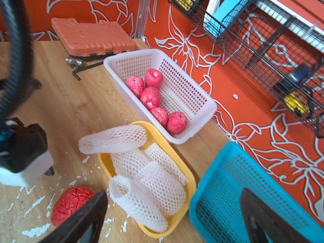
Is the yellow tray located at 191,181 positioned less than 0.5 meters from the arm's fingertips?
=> Yes.
